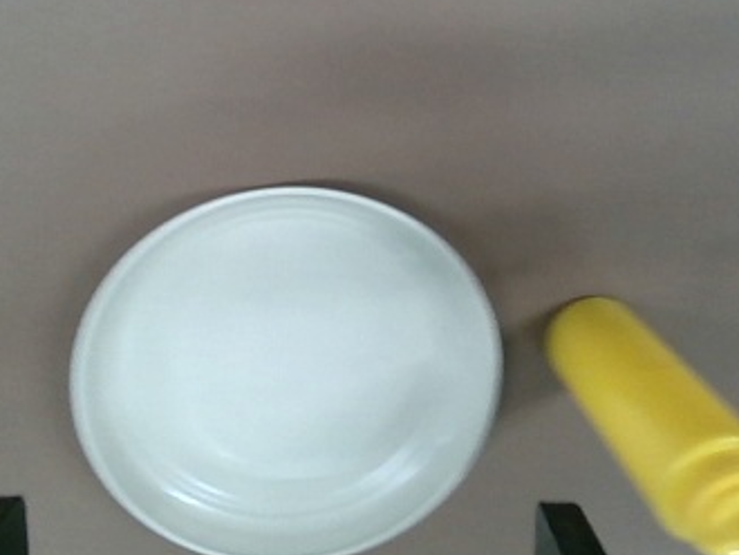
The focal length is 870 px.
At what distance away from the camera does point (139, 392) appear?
419 mm

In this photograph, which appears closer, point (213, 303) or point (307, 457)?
point (213, 303)

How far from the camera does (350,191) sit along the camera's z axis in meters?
0.407

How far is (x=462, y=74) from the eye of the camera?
395mm

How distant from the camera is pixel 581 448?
48.0 centimetres

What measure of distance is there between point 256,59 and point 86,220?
108 millimetres

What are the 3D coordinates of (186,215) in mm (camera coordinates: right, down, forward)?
(-79, -27, 373)

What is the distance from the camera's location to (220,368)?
425 millimetres

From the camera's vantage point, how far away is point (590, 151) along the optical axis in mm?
417

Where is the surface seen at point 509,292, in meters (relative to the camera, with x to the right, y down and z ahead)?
(0.070, 0.007, 0.439)

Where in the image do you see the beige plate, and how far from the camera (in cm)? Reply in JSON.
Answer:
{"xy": [287, 370], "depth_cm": 43.1}

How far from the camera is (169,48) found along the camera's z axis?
371 millimetres

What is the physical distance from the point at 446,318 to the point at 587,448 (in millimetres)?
121

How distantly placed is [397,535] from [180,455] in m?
0.130

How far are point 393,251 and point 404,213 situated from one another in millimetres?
19

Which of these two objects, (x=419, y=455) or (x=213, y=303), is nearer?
(x=213, y=303)

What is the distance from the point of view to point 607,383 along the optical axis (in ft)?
1.261

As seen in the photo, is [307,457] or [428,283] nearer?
[428,283]

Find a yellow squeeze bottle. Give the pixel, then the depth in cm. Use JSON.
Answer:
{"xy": [659, 424], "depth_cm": 34.2}
